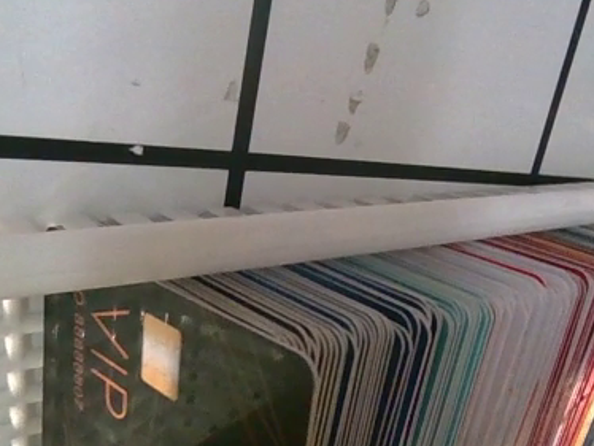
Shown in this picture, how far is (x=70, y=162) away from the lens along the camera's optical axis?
0.111 metres

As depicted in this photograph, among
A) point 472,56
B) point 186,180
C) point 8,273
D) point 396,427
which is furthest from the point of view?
point 472,56

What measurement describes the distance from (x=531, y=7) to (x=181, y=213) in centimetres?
10.5

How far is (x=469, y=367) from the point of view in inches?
3.90

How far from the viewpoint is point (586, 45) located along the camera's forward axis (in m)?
0.182

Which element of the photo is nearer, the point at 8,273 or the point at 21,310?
the point at 8,273

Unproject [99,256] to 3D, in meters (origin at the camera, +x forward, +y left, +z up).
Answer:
(0.076, 0.024, -0.004)

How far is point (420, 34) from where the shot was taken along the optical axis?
14.7cm

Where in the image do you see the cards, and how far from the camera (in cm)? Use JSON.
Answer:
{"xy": [485, 346], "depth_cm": 10.0}

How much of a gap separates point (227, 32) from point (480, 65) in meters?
0.071

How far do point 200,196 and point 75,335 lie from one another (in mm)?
39

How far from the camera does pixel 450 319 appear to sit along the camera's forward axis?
9.4 centimetres

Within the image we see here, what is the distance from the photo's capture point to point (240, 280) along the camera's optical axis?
0.091m

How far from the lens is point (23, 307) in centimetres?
11.1

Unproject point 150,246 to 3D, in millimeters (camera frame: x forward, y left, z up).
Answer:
(80, 19, -3)

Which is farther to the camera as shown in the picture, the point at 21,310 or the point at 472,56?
the point at 472,56

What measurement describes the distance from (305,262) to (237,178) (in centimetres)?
3.6

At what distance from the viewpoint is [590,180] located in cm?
20.5
